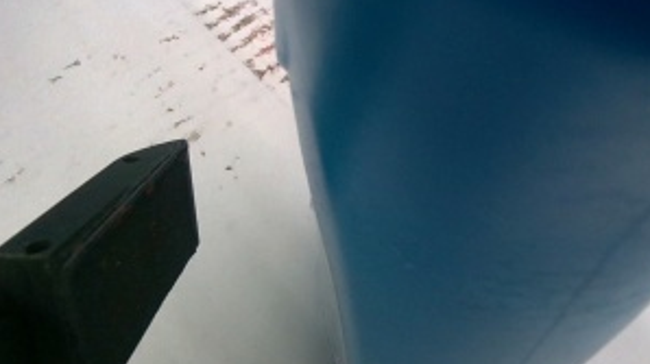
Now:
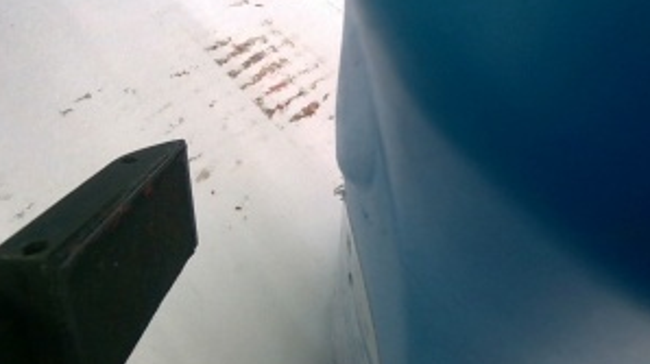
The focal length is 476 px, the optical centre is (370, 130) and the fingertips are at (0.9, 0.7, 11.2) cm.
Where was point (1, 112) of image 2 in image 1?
out of view
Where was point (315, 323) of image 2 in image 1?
[306, 286]
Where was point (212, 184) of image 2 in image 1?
[202, 145]
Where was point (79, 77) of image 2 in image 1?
[68, 45]
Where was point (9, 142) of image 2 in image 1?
out of view
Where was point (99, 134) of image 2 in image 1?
[89, 99]
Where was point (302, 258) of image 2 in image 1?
[293, 216]
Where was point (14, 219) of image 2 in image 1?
[5, 184]
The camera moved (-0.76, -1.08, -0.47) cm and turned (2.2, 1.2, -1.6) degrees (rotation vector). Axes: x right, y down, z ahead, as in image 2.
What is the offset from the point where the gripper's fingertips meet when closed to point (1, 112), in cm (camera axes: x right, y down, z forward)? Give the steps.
Match in image 1: out of view, so can't triangulate
Depth by eye ≈ 21.3 cm
Right of the camera ≈ -16.7 cm
Down from the camera ≈ -0.8 cm
From the fingertips = (right, down, depth) - fingertips = (-16.7, -0.8, 21.3) - (0.9, 0.7, 11.2) = (-17.6, -1.5, 10.1) cm
Would closing now pinch that exact spot? no
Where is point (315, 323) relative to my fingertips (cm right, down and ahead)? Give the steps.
Match in image 1: (306, 286)
Lens distortion: small
With the camera's turn undone = (306, 286) rotated by (-2.2, -1.2, 1.6) degrees = (290, 305)
Parallax in x = 290 - 315 = -25 px
Pixels from centre = 290 - 370 = -80 px
Depth = (focal length · move right - pixels from centre · move ahead) / parallax = (476 · (-0.76) - (-80) · (-0.47)) / (-25) = (-361.76 - 37.6) / (-25) = -399.36 / (-25) = 16.0 cm
Right of the camera = (x - centre x) · depth / focal length = (315 - 370) · 16.0 / 476 = -1.8 cm
Down from the camera = (y - centre y) · depth / focal length = (323 - 130) · 16.0 / 476 = 6.5 cm
From the fingertips = (right, down, depth) - fingertips = (-1.8, 6.5, 16.0) - (0.9, 0.7, 11.2) = (-2.7, 5.8, 4.8) cm
Would closing now pinch that exact spot? no
